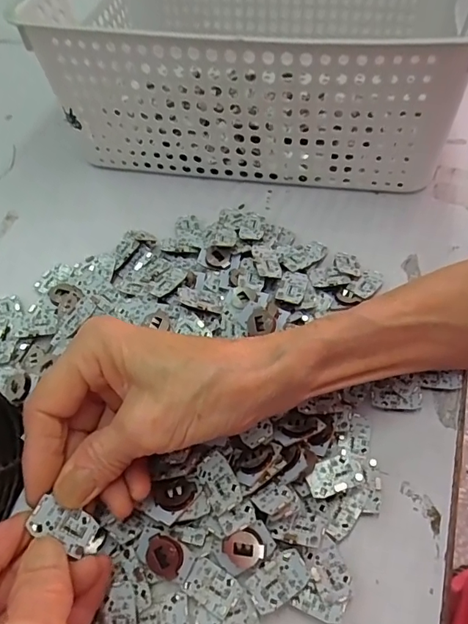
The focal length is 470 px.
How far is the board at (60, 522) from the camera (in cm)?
20.7
